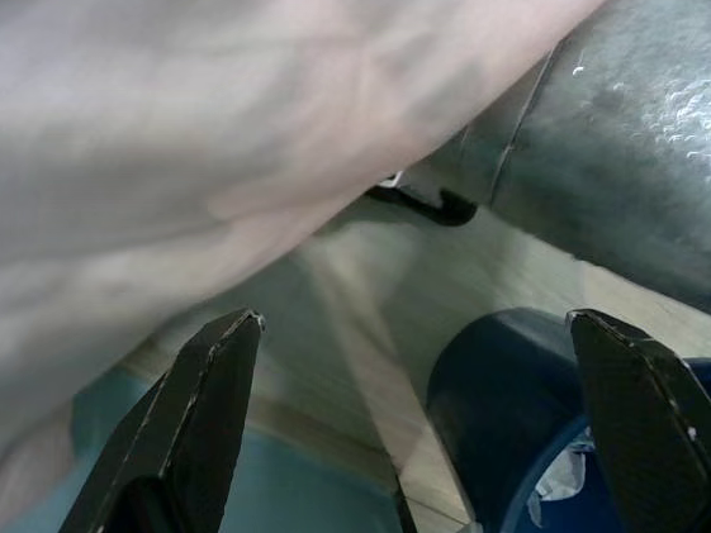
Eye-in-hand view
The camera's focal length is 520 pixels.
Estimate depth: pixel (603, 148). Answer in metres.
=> Estimated at 0.129 metres.
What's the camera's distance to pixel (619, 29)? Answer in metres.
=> 0.124 metres, roughly.
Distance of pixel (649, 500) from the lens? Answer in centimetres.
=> Maybe 7.8 centimetres.
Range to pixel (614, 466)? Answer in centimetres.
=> The depth is 8.8 centimetres.
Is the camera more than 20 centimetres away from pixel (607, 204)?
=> no
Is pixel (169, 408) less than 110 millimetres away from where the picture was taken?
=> yes
